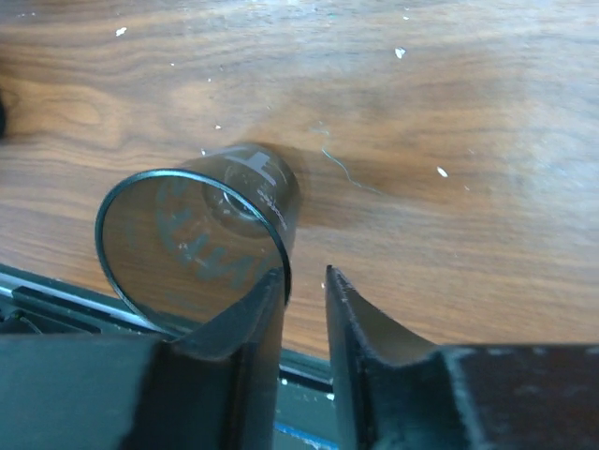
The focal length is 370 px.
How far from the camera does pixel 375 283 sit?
243mm

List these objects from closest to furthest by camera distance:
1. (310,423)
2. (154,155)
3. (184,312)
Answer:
1. (184,312)
2. (154,155)
3. (310,423)

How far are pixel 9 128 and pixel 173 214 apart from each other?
21.8 centimetres

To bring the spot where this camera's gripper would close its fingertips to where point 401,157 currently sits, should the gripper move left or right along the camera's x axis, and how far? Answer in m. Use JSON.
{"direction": "right", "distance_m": 0.054}

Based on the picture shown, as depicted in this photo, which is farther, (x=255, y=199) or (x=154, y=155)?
(x=154, y=155)

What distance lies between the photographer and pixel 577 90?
0.162 meters

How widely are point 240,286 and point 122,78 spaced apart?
164 millimetres

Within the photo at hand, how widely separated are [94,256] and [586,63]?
0.377 m

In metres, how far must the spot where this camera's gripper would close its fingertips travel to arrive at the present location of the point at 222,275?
0.073

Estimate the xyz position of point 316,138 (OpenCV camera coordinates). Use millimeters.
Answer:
(6, -54, 214)

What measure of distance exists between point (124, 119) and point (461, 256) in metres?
0.242

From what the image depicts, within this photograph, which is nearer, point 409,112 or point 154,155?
point 409,112

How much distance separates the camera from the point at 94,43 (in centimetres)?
23.9

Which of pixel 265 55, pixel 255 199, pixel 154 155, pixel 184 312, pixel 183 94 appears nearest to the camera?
pixel 255 199

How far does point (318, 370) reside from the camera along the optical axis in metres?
0.304

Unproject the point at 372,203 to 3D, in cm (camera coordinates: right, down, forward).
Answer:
(3.9, -1.6, 22.0)

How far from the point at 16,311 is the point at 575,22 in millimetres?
532

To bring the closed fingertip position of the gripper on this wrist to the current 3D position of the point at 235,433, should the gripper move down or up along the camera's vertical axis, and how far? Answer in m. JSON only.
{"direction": "down", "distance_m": 0.018}

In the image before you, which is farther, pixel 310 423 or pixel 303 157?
pixel 310 423

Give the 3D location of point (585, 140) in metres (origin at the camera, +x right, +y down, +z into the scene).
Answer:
(0.129, -0.042, 0.169)

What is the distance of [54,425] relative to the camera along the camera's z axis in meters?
0.029

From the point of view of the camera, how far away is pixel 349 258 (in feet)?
0.793

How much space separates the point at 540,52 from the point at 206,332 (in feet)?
0.589

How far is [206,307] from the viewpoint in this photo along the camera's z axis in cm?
18.8

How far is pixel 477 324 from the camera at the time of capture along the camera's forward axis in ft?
0.755

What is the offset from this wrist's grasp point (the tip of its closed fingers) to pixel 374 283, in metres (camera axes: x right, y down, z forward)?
(0.046, 0.017, 0.094)

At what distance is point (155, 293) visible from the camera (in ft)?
0.592
